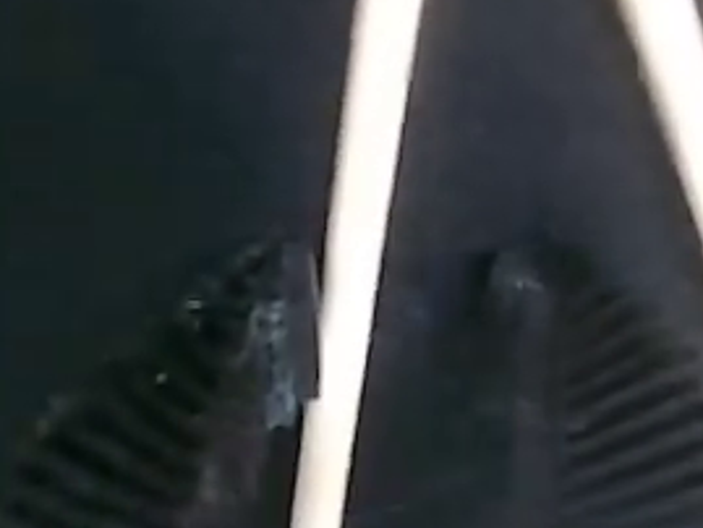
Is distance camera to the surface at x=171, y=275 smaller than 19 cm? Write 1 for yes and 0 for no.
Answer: 1
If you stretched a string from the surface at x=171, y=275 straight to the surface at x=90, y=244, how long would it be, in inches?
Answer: 0.4 in or so.
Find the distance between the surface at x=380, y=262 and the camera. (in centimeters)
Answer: Maybe 12.7 cm.
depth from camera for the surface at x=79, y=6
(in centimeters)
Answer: Roughly 11.4 cm.
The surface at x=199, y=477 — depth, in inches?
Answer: I'd say 3.9 in.
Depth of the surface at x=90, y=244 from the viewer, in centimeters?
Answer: Around 12.9 cm.
